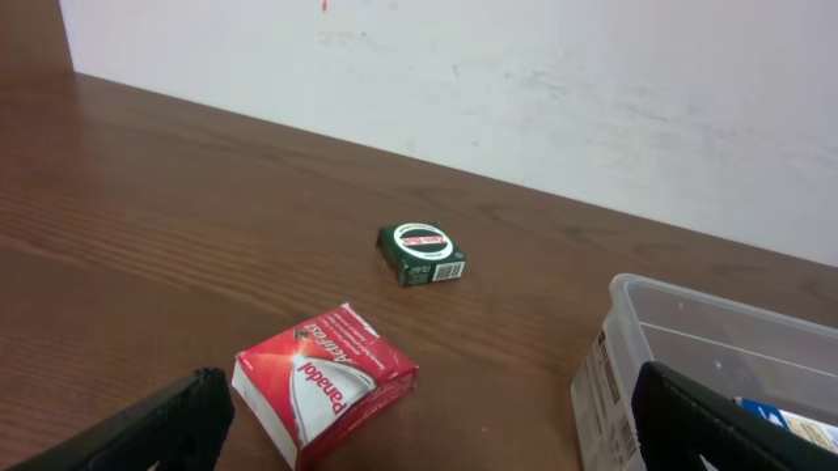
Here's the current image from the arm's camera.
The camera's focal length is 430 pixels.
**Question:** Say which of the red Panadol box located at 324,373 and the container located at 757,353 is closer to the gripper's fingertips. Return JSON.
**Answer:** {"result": "red Panadol box"}

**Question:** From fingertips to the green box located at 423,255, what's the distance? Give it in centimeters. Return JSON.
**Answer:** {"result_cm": 28.0}

